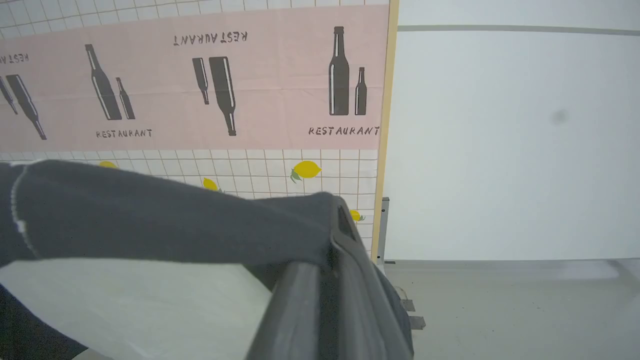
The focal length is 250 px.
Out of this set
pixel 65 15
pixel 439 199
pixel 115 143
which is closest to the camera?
pixel 65 15

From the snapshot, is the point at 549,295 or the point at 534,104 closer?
the point at 534,104

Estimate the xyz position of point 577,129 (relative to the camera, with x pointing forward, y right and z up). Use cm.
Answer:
(72.5, 78.8, 15.0)

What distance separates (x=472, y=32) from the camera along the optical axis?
2.126 feet

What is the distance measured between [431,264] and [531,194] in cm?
43.3

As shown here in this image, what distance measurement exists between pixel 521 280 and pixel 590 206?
362mm

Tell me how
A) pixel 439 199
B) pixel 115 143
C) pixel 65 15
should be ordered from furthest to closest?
pixel 439 199 > pixel 115 143 > pixel 65 15

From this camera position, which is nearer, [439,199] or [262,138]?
[262,138]

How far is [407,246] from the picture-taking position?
3.151 ft

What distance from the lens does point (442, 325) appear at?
2.633 ft

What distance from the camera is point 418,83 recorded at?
71.1cm

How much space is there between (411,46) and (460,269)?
85.2 cm

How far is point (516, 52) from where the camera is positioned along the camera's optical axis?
0.659 metres

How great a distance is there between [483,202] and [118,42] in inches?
45.51

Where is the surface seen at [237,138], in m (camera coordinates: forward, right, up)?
(0.638, -0.215, 0.103)

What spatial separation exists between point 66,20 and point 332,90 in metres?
0.647

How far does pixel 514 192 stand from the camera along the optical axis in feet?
2.715

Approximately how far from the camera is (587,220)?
0.849 metres

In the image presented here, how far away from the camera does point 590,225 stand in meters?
0.857

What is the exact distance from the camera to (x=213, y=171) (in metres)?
0.685

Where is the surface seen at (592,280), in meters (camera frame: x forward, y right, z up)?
(0.917, 1.074, -0.402)

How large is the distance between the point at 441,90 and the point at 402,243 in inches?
22.29

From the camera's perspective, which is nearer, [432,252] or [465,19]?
[465,19]
